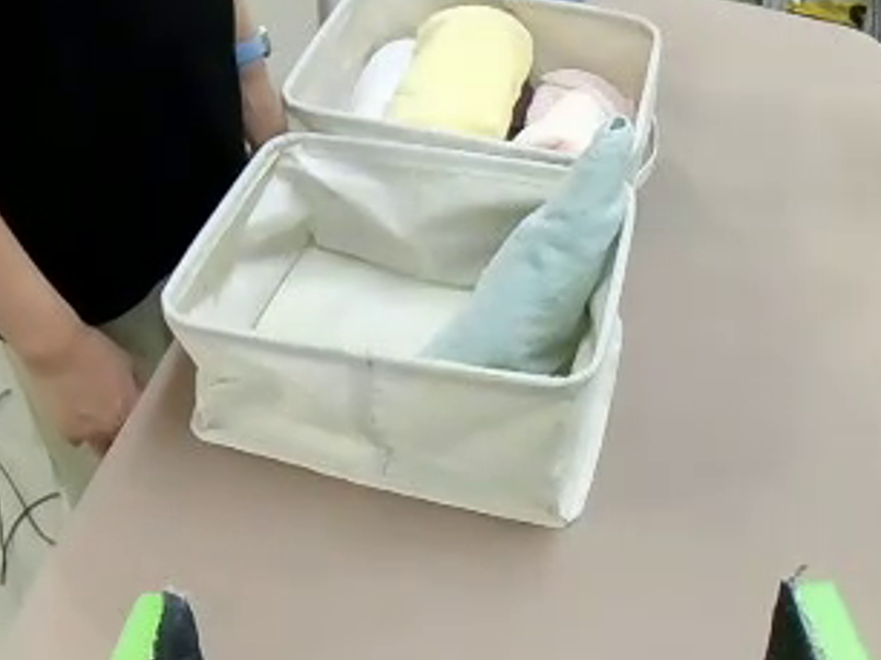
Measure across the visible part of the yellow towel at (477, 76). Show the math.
Physical size ≈ 9.3 cm
Edges: (415, 54), (518, 91)
Size in pixels = √((518 - 415)² + (91 - 54)²) = 109 px
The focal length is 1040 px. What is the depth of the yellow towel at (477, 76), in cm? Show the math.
Distance = focal length · physical size / size in pixels = 1040 · 9.3 / 109 = 88.7 cm
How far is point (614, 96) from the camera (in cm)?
90.9
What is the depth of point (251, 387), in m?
0.666
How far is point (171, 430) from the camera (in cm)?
72.1
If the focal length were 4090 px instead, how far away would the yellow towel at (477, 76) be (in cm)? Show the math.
Distance = focal length · physical size / size in pixels = 4090 · 9.3 / 109 = 349.0 cm
